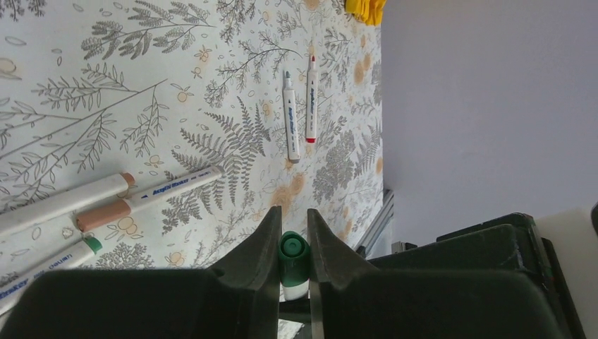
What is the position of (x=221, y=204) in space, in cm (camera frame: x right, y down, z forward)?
(-8.0, 3.2, 30.4)

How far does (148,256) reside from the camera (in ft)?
0.81

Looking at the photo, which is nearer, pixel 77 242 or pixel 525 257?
pixel 525 257

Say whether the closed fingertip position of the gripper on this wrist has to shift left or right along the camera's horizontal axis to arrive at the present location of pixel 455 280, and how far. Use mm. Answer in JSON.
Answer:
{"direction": "right", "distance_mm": 19}

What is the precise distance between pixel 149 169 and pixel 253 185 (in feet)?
0.41

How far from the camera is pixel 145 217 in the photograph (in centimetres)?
23.9

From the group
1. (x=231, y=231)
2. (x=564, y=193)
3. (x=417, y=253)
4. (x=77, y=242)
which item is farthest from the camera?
(x=564, y=193)

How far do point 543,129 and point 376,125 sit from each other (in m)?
0.30

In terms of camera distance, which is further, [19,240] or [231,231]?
[231,231]

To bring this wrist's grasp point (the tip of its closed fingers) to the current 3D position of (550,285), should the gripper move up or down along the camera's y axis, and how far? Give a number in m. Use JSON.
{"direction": "down", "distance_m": 0.028}

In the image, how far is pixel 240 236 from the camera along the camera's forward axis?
1.102ft

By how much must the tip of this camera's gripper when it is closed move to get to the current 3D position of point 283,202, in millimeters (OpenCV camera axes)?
(-20, 20, 247)

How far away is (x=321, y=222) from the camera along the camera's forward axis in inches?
4.60

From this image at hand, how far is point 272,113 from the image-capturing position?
0.35 m

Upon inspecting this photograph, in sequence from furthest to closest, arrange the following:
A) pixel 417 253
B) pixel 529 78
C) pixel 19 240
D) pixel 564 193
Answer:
pixel 564 193 → pixel 529 78 → pixel 19 240 → pixel 417 253

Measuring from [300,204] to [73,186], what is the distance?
280 millimetres

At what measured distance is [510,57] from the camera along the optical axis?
53.6cm

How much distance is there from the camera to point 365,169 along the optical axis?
0.62 metres

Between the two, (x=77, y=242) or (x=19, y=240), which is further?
(x=77, y=242)

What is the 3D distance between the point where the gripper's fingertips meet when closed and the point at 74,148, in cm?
15.2

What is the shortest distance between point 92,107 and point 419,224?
78.8 cm

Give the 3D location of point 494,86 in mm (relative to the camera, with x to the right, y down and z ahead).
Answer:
(368, -163, 568)

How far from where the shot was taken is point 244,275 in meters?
0.07

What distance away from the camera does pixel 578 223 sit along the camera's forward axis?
0.13 meters

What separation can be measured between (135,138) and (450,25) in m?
0.58

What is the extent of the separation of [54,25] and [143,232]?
14.8 centimetres

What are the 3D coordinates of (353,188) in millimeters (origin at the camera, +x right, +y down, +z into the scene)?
(102, 31, 584)
